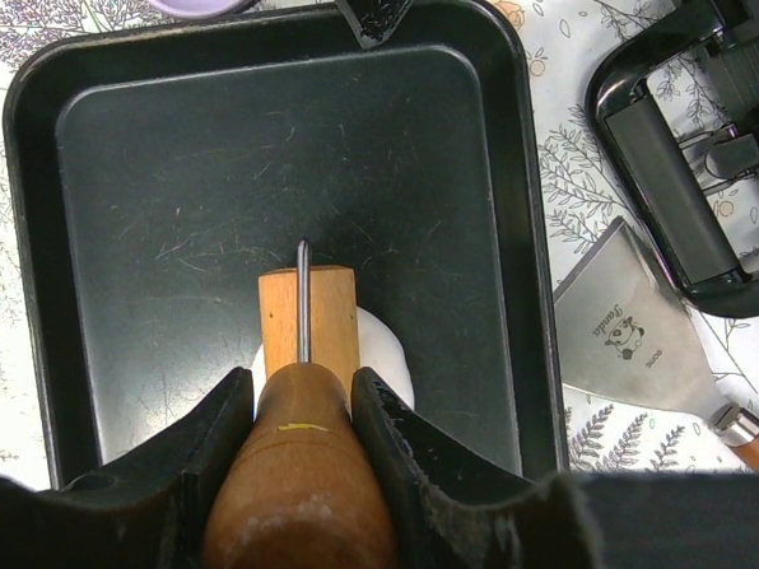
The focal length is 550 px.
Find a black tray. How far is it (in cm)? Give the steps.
Location: (212, 140)
Edge pixels: (26, 282), (542, 230)
Span in the image = sqrt((542 - 26)^2 + (282 - 230)^2) = 519 px
Real span: about 24.1 cm
Depth = focal length * real span / span in the image = 550 * 24.1 / 519 = 25.5 cm
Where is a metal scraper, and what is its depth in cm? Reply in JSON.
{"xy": [632, 355], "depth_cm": 26.9}
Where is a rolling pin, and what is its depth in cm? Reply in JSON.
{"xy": [298, 535], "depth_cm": 7.3}
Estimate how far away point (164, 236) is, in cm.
27.5
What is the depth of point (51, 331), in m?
0.265
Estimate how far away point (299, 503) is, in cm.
7.5
